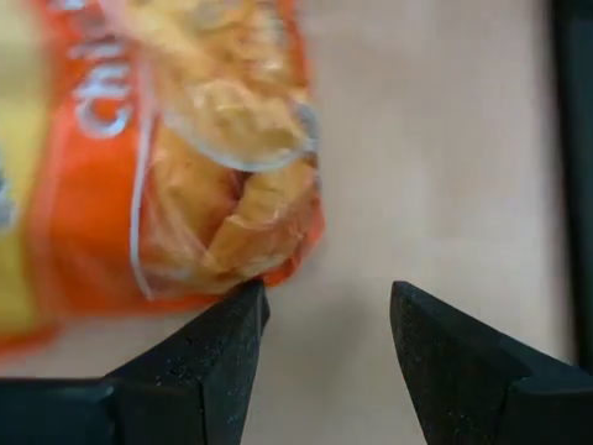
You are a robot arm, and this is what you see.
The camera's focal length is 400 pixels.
Is the point at (58, 84) at a shallower depth than the point at (536, 50)?
=> Yes
The point at (342, 244) or the point at (96, 230), which one's closer? Tell me briefly.
=> The point at (96, 230), I think.
Which of these is closer to the viewer: the point at (229, 160) or the point at (404, 192)? Tell me briefly.
=> The point at (229, 160), by the look of it.
depth from camera for the point at (83, 249)
Tell me briefly.
=> Somewhere near 9.0 cm.
